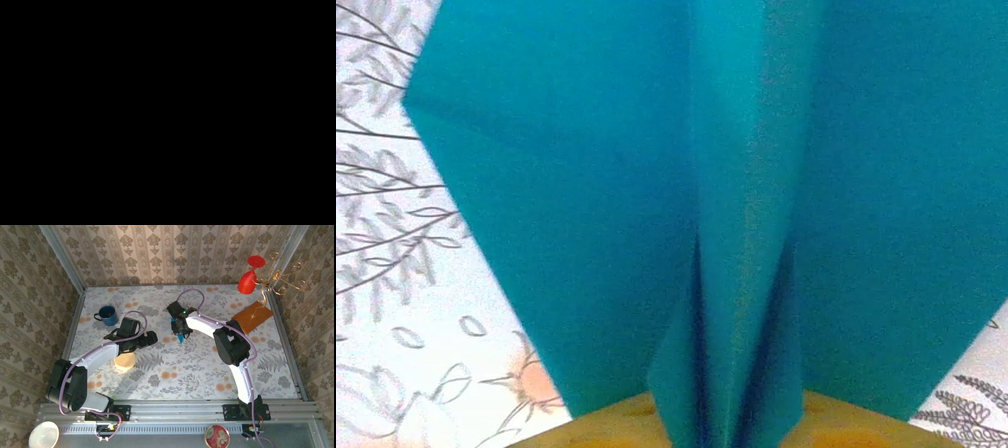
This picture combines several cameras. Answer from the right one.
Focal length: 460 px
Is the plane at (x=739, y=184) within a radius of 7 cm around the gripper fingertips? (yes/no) yes
